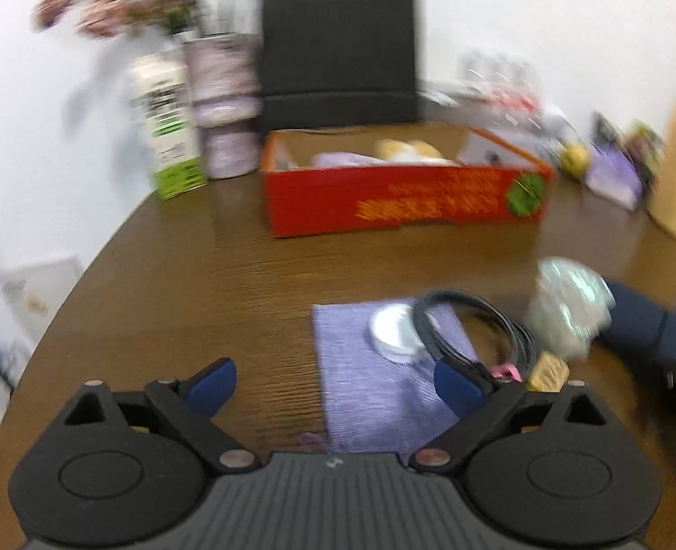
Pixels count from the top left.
### Which is nearer in depth, pixel (x=277, y=161) or pixel (x=582, y=149)?
Pixel (x=277, y=161)

### Identify the one closer to the camera: pixel (x=379, y=2) or pixel (x=458, y=31).
Pixel (x=379, y=2)

### What depth does the camera see pixel (x=165, y=412) at?
7.3cm

